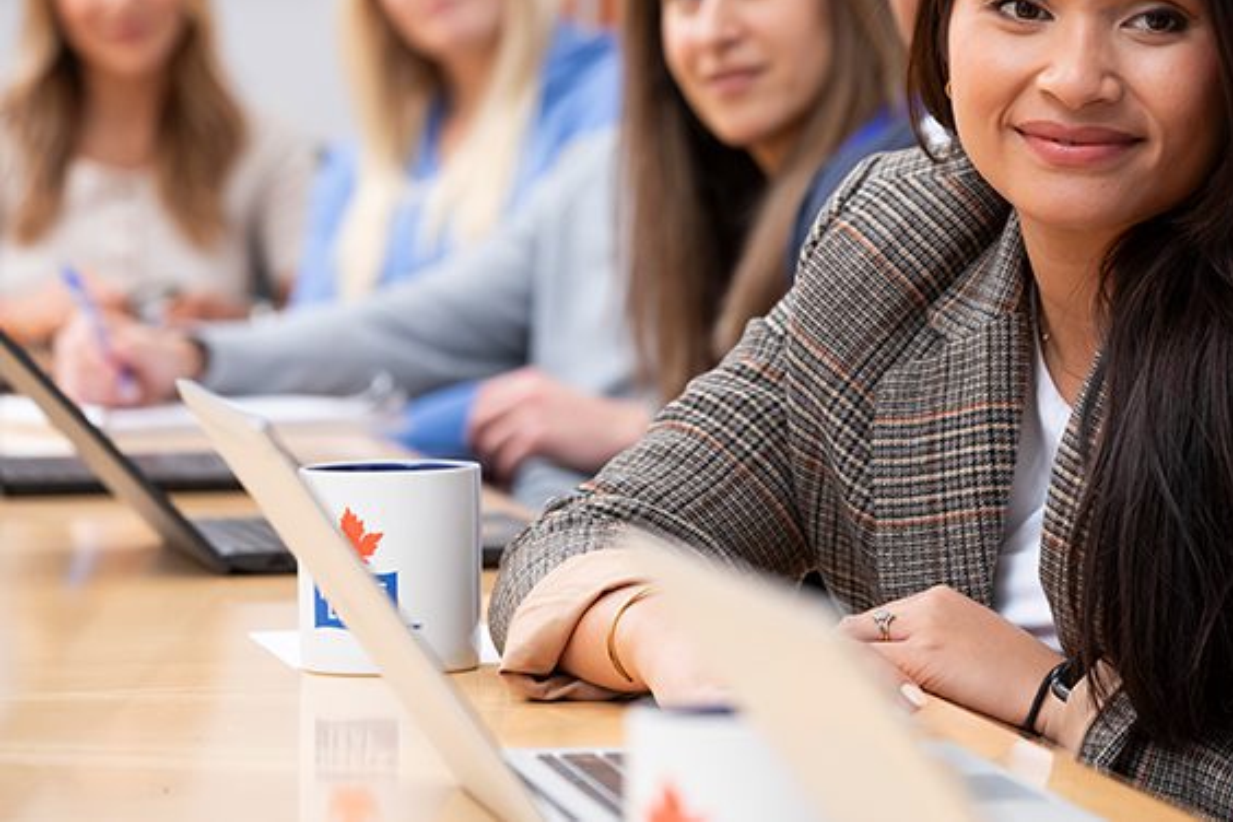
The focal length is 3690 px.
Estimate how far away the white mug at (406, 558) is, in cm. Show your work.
Edges: (372, 461), (372, 675)
True size ≈ 8.5 cm
Apparent size = 675 − 461 = 214 px
Distance = focal length × true size / apparent size = 3690 × 8.5 / 214 = 146.6 cm
